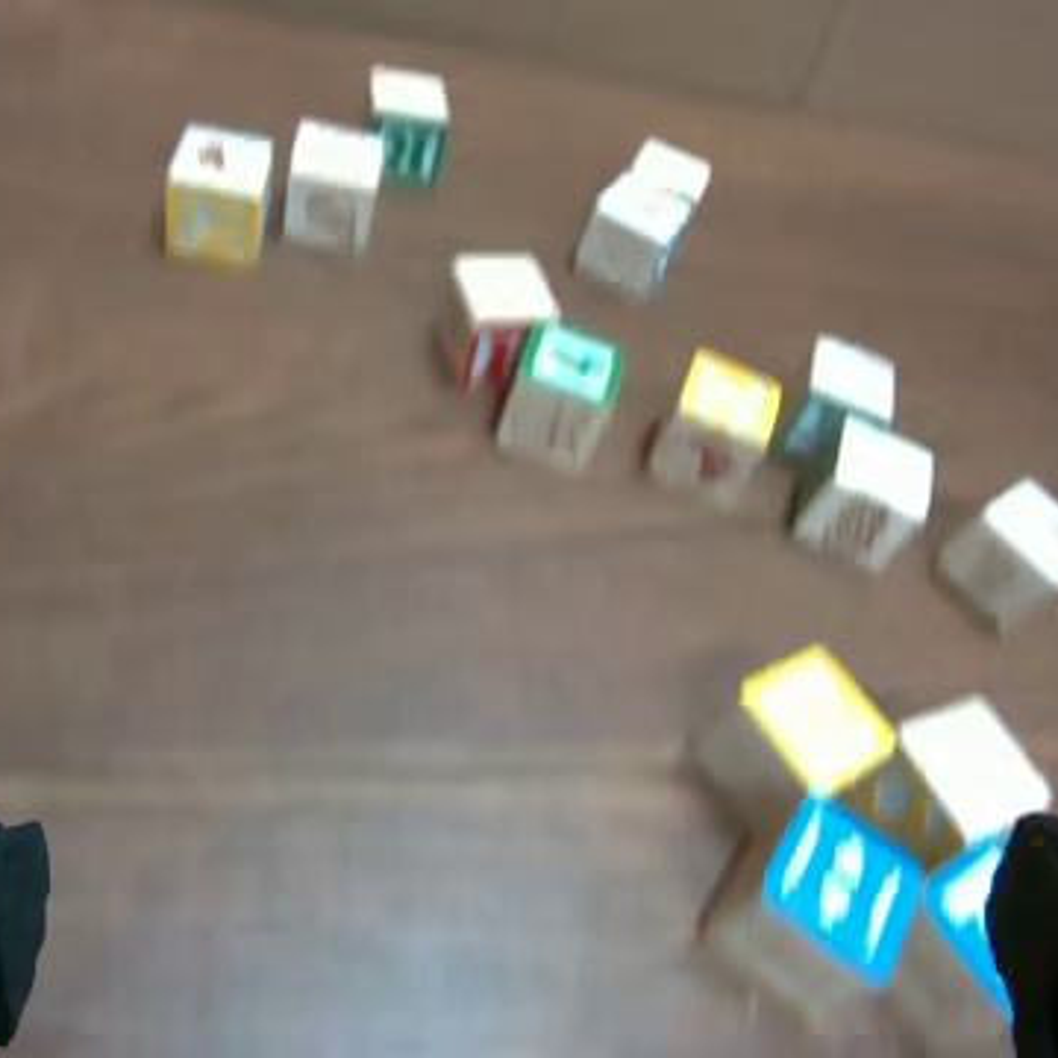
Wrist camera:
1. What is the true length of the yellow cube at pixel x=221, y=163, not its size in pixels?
44 millimeters
